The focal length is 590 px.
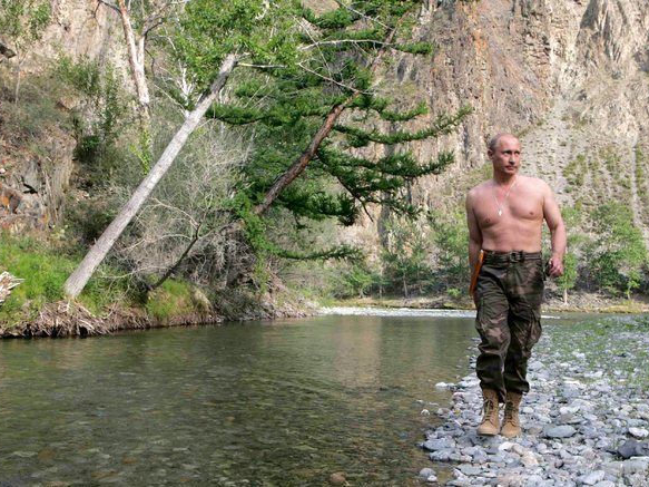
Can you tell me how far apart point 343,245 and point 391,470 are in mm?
17256

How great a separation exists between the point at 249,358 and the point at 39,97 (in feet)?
52.0

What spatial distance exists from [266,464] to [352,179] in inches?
590

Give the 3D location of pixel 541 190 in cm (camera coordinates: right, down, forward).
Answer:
(190, -47, 512)

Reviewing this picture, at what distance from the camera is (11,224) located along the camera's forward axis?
687 inches

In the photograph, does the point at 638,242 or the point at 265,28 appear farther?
the point at 638,242

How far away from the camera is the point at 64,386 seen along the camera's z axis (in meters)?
7.34

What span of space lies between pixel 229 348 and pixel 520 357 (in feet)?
26.9

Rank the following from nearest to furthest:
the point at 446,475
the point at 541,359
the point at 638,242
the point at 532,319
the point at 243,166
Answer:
the point at 446,475 < the point at 532,319 < the point at 541,359 < the point at 243,166 < the point at 638,242

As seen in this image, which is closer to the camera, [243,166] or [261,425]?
[261,425]

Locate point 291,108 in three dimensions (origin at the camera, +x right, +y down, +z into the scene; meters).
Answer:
(-1.01, -4.09, 17.95)

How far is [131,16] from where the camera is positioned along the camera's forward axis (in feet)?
74.9

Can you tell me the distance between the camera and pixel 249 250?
20828 mm

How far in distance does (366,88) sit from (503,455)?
14492 millimetres

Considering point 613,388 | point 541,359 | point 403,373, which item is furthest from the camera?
point 541,359

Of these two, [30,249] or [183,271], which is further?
[183,271]

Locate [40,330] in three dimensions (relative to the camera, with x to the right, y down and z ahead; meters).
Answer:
(-6.21, 1.90, 13.05)

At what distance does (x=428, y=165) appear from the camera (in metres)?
18.8

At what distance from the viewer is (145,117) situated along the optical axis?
18422mm

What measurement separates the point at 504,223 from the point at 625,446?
1.97 metres

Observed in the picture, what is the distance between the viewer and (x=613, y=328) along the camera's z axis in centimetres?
2101

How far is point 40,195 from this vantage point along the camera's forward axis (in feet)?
62.0

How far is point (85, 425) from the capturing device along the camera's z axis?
5.42m
